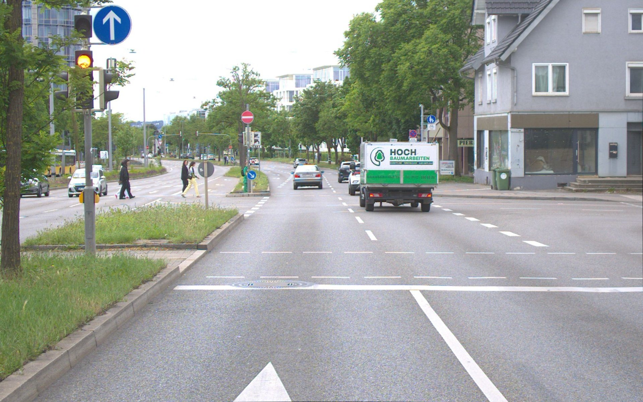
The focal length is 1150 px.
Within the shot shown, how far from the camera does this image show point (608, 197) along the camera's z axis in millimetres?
45694

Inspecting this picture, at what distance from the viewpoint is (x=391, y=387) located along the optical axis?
26.7 ft

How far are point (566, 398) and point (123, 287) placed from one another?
5.77 m

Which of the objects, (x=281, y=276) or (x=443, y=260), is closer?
(x=281, y=276)

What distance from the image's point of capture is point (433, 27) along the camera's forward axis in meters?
69.9

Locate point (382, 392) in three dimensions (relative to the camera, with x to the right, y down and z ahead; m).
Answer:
(0.44, 1.34, 7.95)

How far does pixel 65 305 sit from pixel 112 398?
254 cm

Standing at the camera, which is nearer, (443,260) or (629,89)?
(443,260)

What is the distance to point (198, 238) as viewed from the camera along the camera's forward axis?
1965 centimetres

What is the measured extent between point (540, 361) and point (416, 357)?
40.0 inches

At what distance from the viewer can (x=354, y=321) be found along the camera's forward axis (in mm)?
11479

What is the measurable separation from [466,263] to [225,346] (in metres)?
8.38

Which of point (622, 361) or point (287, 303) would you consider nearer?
point (622, 361)

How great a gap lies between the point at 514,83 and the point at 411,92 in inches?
609

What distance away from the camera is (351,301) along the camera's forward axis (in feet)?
42.5

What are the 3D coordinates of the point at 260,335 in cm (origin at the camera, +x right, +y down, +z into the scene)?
(-53, 125, 1042)

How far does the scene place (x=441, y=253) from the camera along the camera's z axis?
64.7 feet

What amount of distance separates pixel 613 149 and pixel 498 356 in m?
45.4

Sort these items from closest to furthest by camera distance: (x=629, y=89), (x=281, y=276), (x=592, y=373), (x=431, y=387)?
(x=431, y=387), (x=592, y=373), (x=281, y=276), (x=629, y=89)

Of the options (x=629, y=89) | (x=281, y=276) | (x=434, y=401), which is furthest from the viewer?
(x=629, y=89)

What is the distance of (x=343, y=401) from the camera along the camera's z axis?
7605 millimetres

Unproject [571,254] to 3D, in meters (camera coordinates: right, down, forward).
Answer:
(4.34, 0.98, 19.73)

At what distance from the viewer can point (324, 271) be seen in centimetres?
1644
